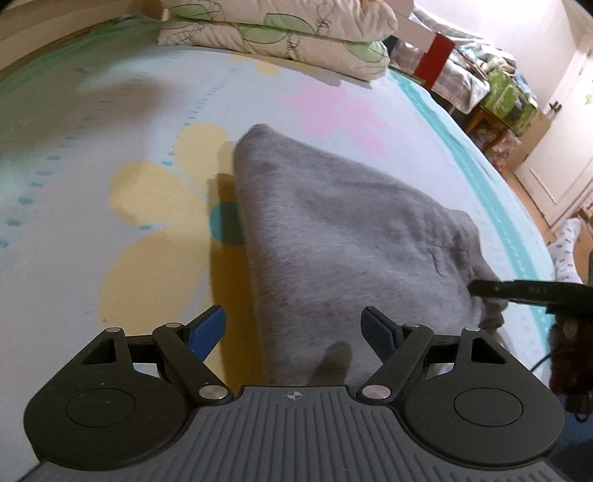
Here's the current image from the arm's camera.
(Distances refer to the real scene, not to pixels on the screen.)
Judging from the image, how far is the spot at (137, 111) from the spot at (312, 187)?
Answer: roughly 30.2 cm
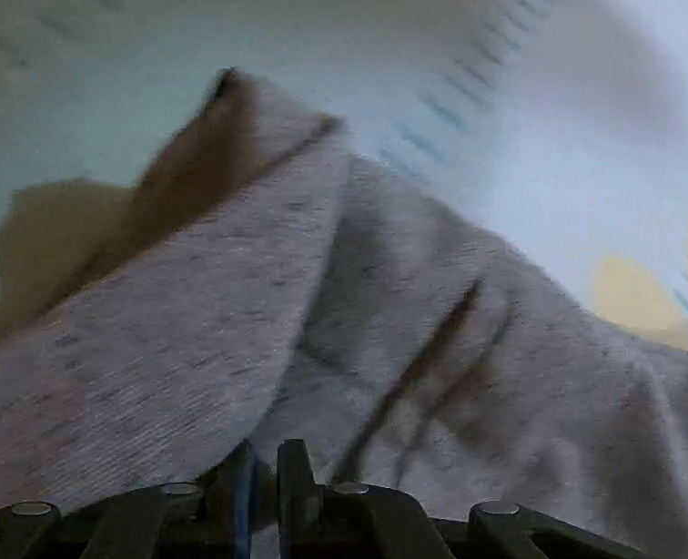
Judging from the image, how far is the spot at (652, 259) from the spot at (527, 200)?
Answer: roughly 7.5 cm
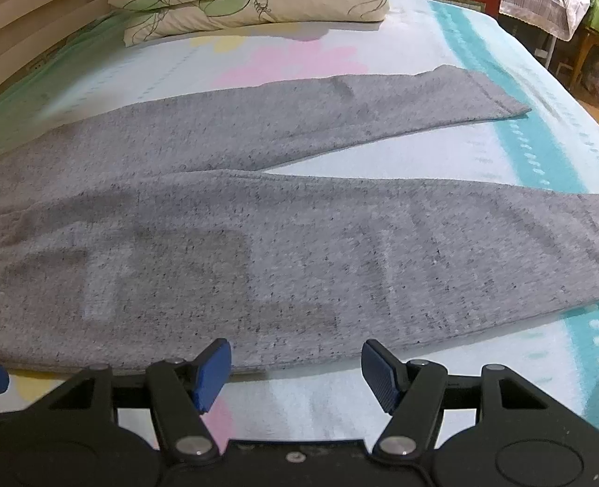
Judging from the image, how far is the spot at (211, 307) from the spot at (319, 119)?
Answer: roughly 25.1 cm
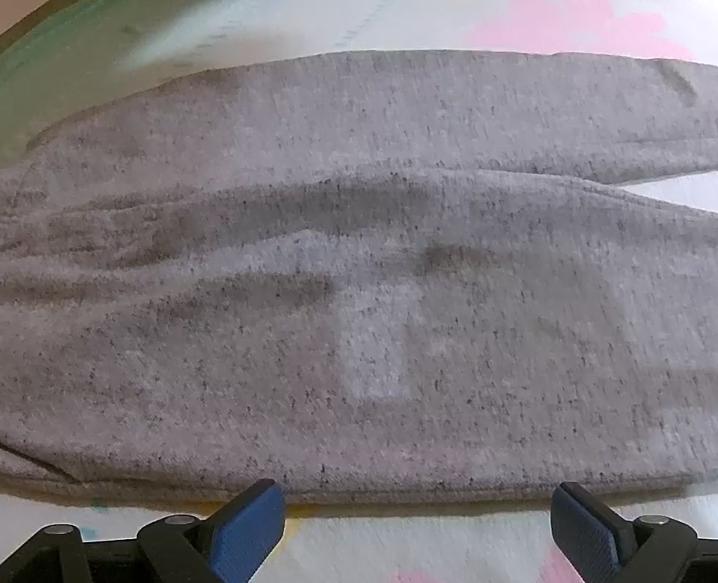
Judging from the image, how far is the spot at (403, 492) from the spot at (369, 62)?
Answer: roughly 34.6 cm
